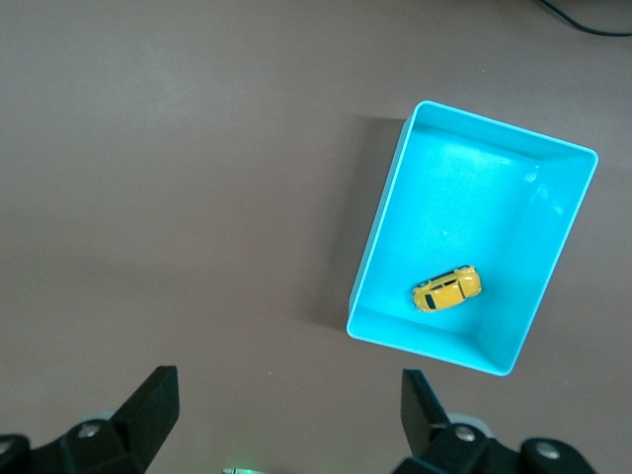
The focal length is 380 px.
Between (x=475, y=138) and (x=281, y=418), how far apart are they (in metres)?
0.56

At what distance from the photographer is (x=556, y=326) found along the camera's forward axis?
24.53 inches

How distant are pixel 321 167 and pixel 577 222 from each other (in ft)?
1.34

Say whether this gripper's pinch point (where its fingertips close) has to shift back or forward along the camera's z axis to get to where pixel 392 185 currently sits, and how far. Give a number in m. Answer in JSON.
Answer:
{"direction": "forward", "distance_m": 0.325}

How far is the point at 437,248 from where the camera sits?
601mm

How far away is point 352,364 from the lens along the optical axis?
0.64 metres

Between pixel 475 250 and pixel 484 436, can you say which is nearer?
pixel 484 436

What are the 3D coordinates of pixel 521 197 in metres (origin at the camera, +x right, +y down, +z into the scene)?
(0.311, -0.064, 0.581)

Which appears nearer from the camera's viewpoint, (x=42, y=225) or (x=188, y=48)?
(x=188, y=48)

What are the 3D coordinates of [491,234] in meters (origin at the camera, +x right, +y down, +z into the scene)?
(0.270, -0.006, 0.595)

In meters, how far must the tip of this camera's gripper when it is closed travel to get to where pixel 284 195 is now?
0.45

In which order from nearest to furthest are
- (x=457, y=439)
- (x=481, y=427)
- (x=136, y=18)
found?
(x=457, y=439) < (x=136, y=18) < (x=481, y=427)

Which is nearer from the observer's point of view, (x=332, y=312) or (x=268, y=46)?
(x=268, y=46)

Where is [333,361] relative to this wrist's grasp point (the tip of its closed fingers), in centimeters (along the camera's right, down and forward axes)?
(3.6, 14.7, 47.6)

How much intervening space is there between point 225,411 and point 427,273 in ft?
1.37

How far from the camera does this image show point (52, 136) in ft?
1.90

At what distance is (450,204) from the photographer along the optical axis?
58.8 centimetres

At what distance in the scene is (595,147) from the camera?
0.57 meters

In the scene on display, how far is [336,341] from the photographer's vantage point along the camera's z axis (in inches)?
24.91

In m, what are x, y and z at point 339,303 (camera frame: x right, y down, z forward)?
(0.034, 0.106, 0.621)

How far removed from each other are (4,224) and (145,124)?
28.4 cm

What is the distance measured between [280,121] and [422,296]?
1.120 ft

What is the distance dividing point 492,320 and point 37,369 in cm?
76.1

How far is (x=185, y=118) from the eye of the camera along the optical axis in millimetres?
571

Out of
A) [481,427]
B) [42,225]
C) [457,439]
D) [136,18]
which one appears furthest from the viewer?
[481,427]

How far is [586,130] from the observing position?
56.6 cm

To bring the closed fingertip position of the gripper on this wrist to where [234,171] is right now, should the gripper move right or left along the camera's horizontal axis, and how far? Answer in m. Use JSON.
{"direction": "left", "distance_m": 0.117}
